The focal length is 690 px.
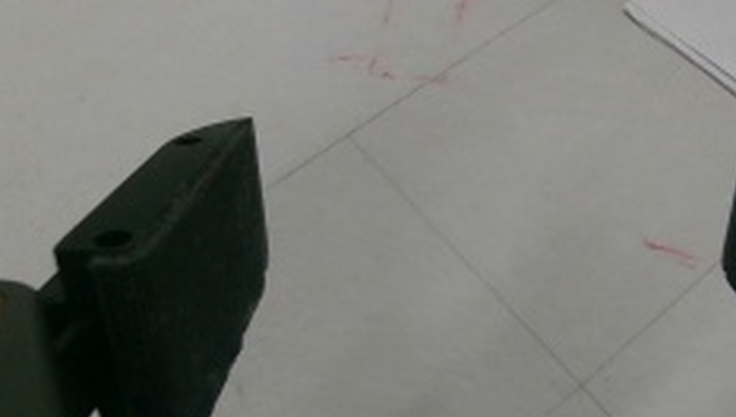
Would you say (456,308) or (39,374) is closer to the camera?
(39,374)

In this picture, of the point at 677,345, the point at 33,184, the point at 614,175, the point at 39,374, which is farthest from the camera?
the point at 33,184

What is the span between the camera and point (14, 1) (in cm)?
23.9

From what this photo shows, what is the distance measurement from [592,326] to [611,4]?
0.105 metres

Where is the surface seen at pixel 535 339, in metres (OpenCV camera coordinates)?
(0.040, 0.031, 0.157)

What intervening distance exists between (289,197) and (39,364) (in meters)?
0.119

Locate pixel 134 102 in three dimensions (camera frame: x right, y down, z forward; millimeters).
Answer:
(-67, -31, 210)

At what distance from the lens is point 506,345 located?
15.8 centimetres

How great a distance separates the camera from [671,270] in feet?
0.526

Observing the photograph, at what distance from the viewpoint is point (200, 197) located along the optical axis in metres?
0.089

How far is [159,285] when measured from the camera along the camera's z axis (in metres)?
0.078

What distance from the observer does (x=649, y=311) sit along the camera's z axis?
0.156 m

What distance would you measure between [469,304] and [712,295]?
5.9 cm

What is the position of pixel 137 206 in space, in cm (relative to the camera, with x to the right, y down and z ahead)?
(-2.7, 0.0, 8.6)

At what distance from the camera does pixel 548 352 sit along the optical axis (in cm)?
15.5

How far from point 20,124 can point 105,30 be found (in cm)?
4.0

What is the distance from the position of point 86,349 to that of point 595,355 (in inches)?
4.45

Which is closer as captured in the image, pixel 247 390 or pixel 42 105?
pixel 247 390

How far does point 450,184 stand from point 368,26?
2.47 inches

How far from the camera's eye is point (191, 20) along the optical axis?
225 mm

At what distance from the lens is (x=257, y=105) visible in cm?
20.4

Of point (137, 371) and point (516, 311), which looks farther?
point (516, 311)

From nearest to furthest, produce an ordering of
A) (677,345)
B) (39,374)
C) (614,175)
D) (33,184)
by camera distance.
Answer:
(39,374) → (677,345) → (614,175) → (33,184)
